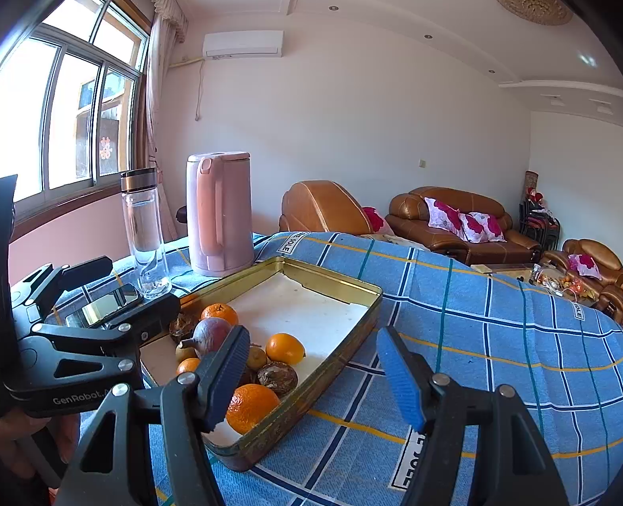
### Find the real distance, not the image one, between the spot at column 177, row 135 and the spot at column 231, row 266. [feet] Leave out the unit.
7.5

### Along the viewing direction, how far away is the spot at column 301, row 70? [feet] Leave out the unit.
6.4

### How much depth separates the spot at column 257, row 395 from the spot at column 507, row 268? [feet] Leave out the unit.
6.0

### What's the range from the camera to the spot at column 177, row 135? [feet] Leave out the unit.
6.5

